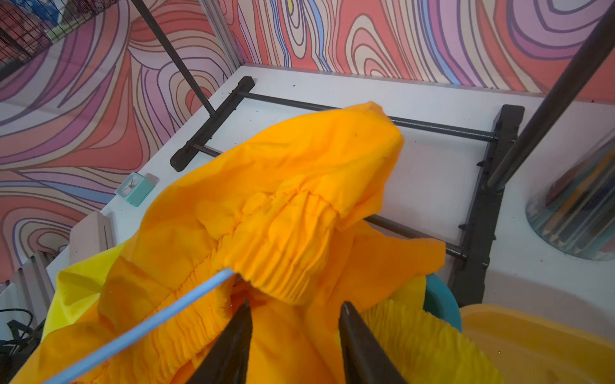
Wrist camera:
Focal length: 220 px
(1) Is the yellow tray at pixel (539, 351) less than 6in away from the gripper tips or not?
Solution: No
